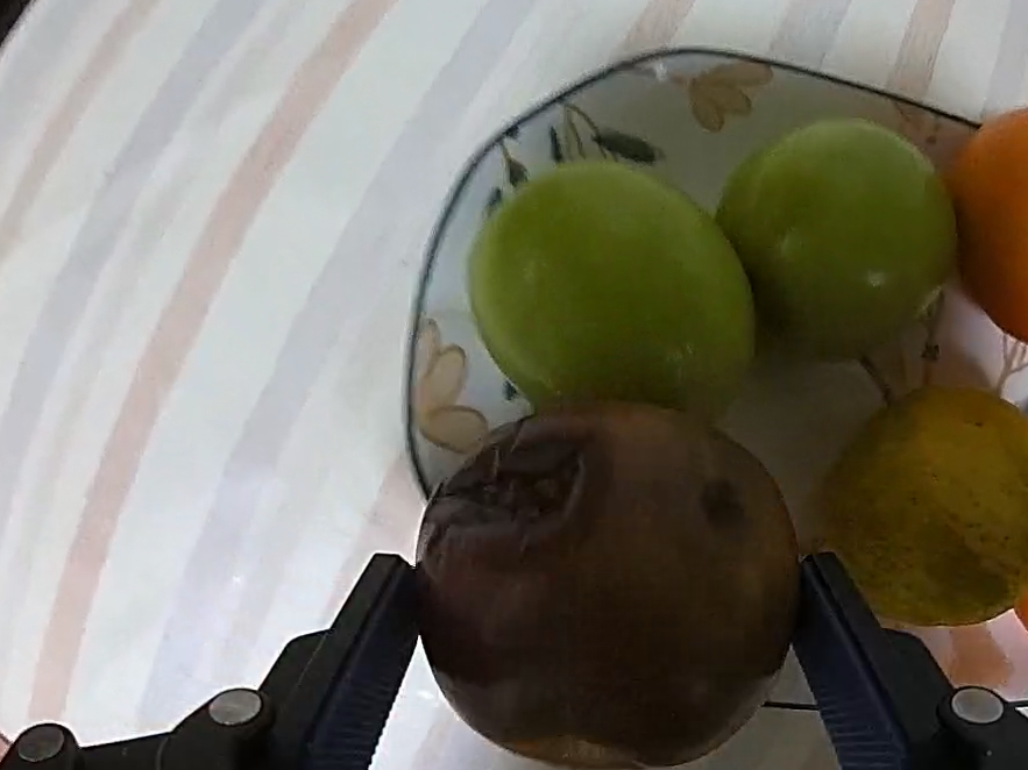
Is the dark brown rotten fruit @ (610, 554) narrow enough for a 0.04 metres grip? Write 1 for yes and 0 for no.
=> 0
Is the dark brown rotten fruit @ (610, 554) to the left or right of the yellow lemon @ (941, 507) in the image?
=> Left
